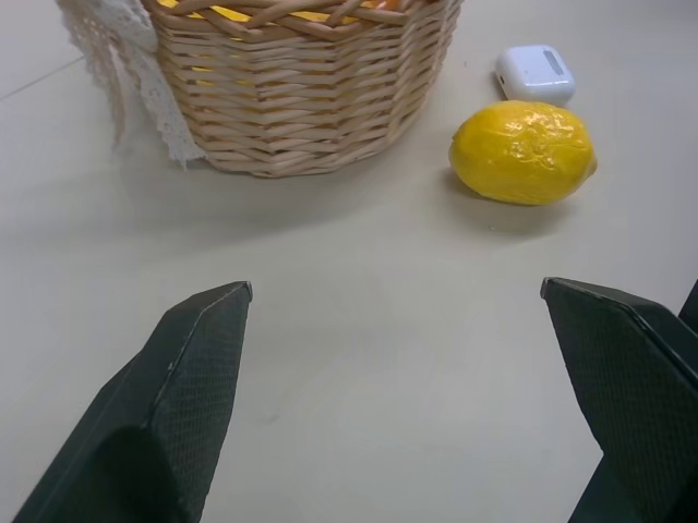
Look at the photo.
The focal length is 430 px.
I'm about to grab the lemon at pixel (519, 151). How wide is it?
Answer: Around 0.072 meters.
